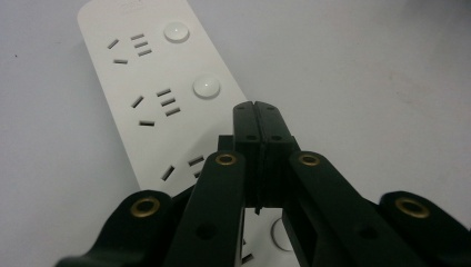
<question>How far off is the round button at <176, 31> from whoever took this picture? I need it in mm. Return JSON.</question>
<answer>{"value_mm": 145}</answer>
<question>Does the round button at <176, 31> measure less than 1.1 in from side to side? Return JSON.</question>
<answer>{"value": true}</answer>
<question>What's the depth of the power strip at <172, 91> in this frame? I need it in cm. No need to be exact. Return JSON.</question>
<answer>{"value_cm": 13}</answer>
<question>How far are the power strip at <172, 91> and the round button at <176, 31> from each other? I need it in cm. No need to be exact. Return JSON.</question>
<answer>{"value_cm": 4}</answer>
